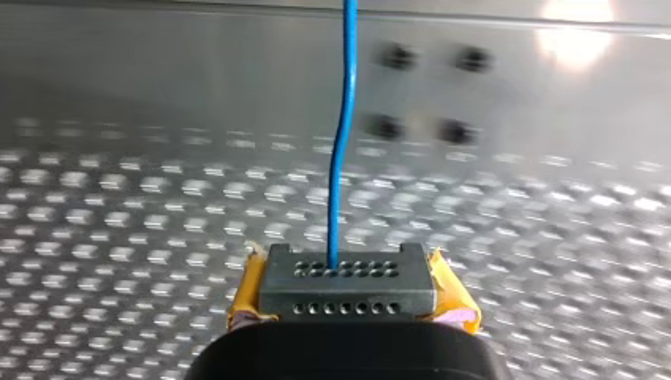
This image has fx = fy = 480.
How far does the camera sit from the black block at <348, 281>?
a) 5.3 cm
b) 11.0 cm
b) 11.0 cm
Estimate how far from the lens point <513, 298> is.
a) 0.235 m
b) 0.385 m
a) 0.235 m
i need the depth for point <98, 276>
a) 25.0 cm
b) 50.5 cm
a) 25.0 cm
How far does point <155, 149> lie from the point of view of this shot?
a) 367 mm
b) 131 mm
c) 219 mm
c) 219 mm
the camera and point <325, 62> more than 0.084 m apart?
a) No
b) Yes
b) Yes
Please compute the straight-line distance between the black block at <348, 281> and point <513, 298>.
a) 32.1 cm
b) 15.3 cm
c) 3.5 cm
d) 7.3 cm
b) 15.3 cm
